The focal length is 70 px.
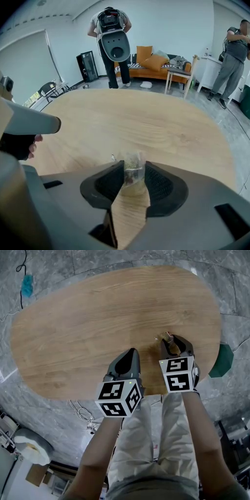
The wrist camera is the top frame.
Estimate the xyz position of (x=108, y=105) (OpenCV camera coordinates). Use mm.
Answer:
(-56, -64, 237)

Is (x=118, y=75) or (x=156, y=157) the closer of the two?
(x=156, y=157)

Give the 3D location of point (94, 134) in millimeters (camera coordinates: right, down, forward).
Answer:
(-70, 22, 165)

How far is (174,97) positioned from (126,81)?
135.3cm

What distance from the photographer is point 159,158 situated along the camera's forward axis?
10.7 cm

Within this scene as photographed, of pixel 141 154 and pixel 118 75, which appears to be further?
pixel 118 75

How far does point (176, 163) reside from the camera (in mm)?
94

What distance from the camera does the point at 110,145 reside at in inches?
5.53

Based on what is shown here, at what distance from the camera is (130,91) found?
28.2cm

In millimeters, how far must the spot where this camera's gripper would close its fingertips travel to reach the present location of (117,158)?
25

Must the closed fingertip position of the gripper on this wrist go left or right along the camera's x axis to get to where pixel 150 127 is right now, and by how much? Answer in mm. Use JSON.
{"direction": "right", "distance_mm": 46}

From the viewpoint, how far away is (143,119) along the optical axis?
17.0cm

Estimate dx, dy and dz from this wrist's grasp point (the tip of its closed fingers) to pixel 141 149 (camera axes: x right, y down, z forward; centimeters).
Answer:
(2.2, -1.2, 1.8)

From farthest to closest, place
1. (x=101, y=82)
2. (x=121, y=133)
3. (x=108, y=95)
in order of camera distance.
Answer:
(x=101, y=82) > (x=108, y=95) > (x=121, y=133)

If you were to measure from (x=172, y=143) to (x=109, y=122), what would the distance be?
14.9cm

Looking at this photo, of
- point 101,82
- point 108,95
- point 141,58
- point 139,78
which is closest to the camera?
point 108,95

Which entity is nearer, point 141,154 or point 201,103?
point 141,154

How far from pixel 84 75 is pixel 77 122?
3.118 m

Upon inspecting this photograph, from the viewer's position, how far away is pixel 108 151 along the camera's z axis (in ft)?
0.436

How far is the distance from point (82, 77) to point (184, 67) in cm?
336.3

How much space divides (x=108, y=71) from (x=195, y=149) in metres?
1.385

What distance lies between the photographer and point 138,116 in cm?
18.0

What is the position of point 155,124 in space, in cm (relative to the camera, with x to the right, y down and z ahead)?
(6.7, -0.2, 15.4)

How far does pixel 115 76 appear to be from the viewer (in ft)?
3.722

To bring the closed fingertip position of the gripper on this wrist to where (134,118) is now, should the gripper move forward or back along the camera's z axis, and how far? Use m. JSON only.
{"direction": "forward", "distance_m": 0.070}

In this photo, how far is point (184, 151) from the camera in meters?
0.102

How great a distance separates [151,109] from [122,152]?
0.134 meters
